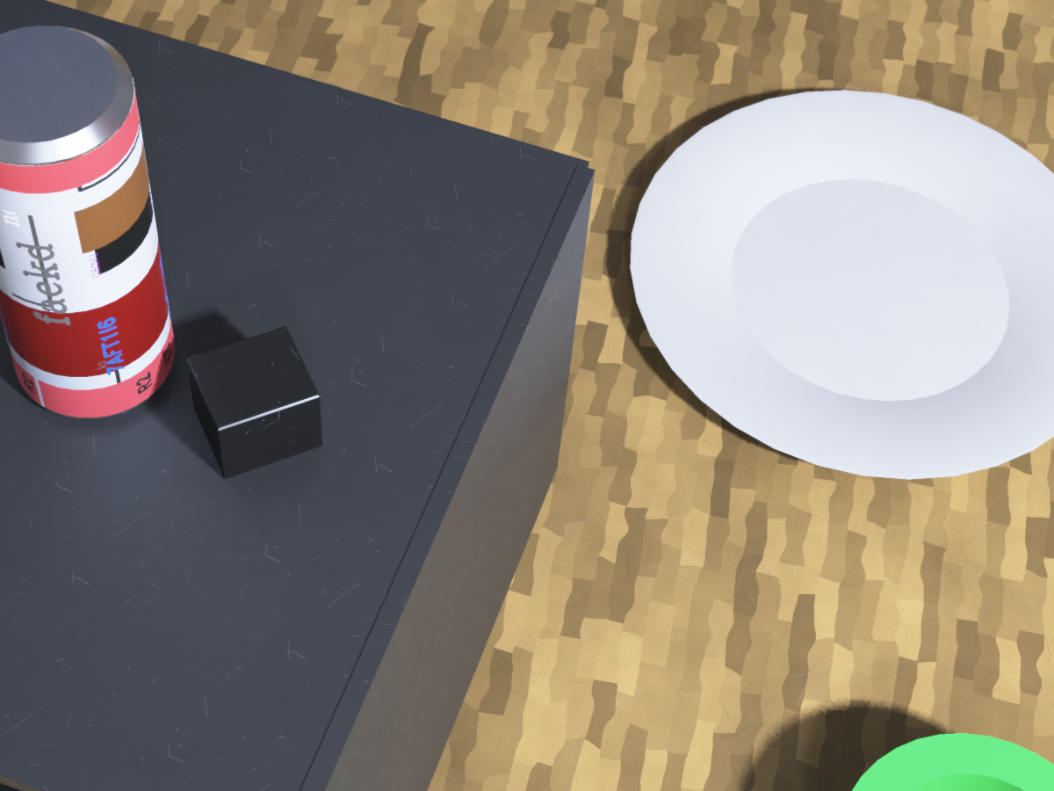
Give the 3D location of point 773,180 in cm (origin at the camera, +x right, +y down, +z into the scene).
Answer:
(12.4, -10.8, 98.4)

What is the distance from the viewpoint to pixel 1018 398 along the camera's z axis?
2.985 feet

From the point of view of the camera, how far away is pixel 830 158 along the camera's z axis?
0.993m

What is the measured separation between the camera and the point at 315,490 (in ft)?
2.085

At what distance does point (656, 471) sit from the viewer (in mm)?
889

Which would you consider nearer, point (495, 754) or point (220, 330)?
point (220, 330)

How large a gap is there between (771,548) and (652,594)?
6.0cm

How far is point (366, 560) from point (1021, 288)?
17.88 inches

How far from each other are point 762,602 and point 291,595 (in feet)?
0.983

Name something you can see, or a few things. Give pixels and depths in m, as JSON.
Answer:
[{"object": "can", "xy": [78, 228], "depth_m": 0.564}, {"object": "plate", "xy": [856, 282], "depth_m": 0.953}]

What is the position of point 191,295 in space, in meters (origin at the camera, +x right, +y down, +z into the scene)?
(-0.116, -0.035, 0.678)

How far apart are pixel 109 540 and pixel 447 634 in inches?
5.80

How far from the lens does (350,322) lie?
0.675 metres

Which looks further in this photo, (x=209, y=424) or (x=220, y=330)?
(x=220, y=330)

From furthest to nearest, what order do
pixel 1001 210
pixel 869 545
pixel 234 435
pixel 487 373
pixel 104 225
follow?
pixel 1001 210, pixel 869 545, pixel 487 373, pixel 234 435, pixel 104 225

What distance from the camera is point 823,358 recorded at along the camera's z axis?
92.6cm

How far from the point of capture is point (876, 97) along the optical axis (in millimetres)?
1008

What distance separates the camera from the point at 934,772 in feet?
2.493
